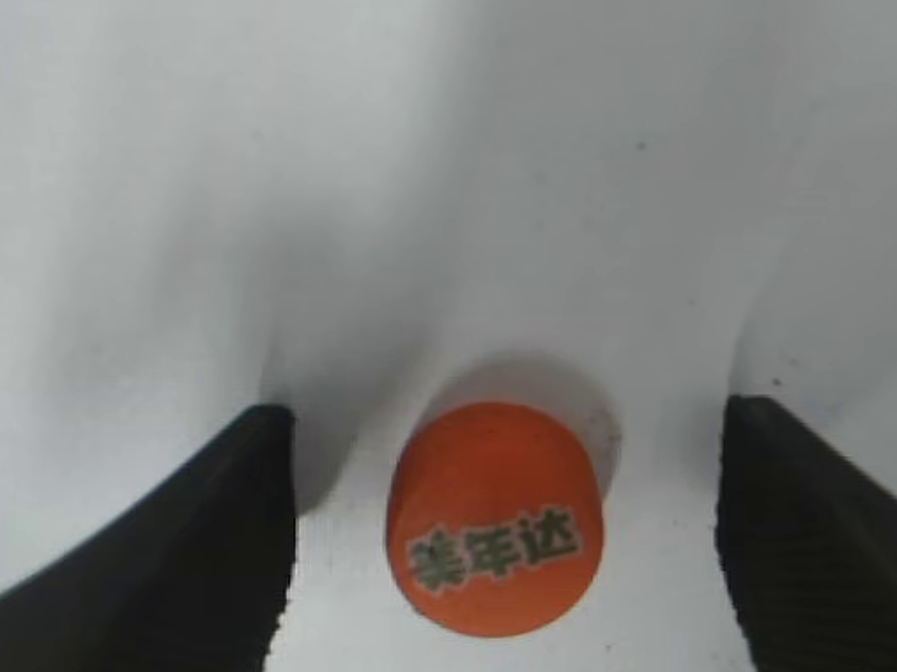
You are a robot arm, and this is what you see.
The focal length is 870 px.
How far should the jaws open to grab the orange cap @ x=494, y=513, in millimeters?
About 26 millimeters across.

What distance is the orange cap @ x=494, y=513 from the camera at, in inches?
4.1 inches or so.

